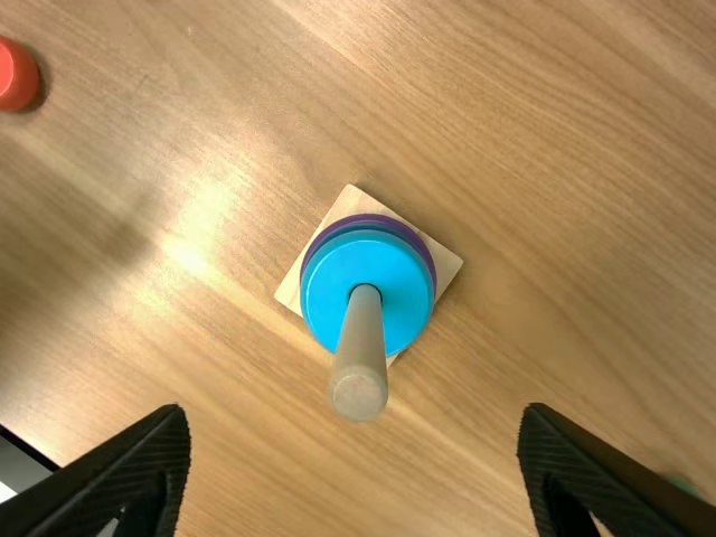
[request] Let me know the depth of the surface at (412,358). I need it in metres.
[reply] Close to 0.287 metres.
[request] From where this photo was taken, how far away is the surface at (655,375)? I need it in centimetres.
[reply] Estimated at 28.2 centimetres.
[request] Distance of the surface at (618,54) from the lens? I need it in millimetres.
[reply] I'd estimate 257 millimetres.
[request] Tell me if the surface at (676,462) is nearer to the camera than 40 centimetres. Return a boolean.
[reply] True
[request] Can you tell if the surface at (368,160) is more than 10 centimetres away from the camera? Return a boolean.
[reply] True
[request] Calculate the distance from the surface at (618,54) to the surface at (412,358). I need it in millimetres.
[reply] Roughly 225 millimetres in a straight line.
